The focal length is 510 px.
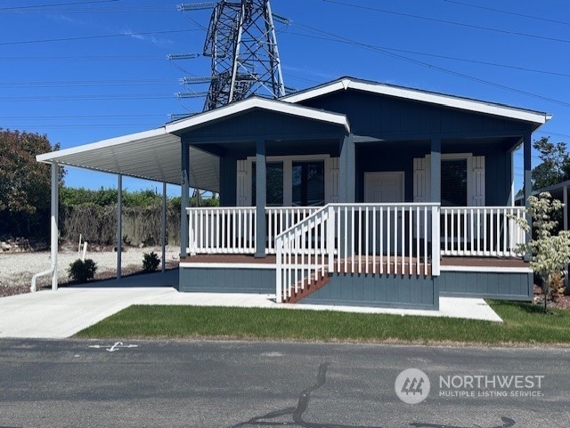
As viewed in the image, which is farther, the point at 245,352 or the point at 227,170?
the point at 227,170

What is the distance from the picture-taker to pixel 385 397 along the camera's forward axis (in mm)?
5109

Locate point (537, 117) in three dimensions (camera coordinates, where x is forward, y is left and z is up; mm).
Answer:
(10617, -5240, 2015)

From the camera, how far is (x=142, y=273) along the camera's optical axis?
17.9 m

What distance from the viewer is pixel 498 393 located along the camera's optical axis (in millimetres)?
5230

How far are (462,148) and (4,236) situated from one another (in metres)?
25.1

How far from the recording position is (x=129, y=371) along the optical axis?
602 cm

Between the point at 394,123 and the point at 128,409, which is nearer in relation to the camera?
the point at 128,409

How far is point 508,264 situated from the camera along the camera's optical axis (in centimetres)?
1090

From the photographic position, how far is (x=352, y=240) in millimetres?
10594

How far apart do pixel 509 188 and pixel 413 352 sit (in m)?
7.52

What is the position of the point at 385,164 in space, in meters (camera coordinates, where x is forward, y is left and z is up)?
(13.61, -2.67, 1.33)

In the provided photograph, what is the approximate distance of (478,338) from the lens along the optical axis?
748 centimetres

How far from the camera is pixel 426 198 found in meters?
13.2

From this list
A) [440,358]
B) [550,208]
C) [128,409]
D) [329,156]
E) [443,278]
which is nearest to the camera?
[128,409]

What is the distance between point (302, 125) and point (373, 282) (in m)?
3.83

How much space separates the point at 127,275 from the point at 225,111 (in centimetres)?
835

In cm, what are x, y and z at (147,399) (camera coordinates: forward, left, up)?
(504, 136, -183)

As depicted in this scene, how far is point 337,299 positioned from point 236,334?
2922mm

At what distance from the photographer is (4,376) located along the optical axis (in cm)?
584

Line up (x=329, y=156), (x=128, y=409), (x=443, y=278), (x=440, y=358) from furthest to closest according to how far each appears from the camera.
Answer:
(x=329, y=156) > (x=443, y=278) > (x=440, y=358) > (x=128, y=409)

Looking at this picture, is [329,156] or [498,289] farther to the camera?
[329,156]

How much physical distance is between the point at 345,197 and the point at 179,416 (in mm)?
7329
